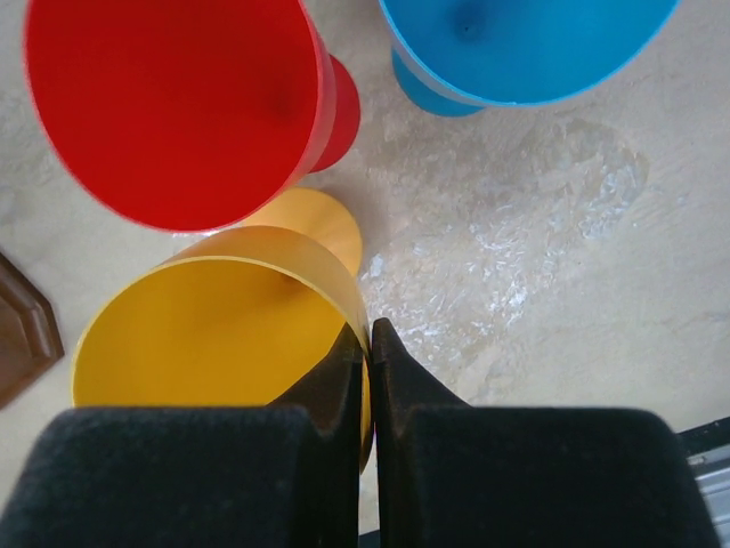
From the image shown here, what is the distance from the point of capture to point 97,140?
0.456 ft

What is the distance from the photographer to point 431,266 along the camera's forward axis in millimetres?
301

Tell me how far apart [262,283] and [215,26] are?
0.099m

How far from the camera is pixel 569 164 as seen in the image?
27.4cm

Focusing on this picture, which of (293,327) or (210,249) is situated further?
(293,327)

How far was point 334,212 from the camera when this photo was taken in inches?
10.41

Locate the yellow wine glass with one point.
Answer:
(217,320)

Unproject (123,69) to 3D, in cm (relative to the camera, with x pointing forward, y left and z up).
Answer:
(14.6, 8.2, 6.9)

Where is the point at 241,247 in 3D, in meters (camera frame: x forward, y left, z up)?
(0.117, 0.034, 0.009)

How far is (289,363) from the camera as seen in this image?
17.3 cm

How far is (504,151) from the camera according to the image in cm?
27.5

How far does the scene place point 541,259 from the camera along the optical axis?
293 mm

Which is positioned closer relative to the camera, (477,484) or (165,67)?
(477,484)

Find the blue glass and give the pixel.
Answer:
(525, 46)

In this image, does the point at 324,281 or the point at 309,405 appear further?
the point at 324,281

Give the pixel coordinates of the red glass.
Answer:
(171,103)

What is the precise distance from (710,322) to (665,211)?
0.279ft

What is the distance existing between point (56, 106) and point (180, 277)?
6.0 centimetres

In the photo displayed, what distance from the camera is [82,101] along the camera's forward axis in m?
0.135

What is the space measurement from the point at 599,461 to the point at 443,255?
0.269m
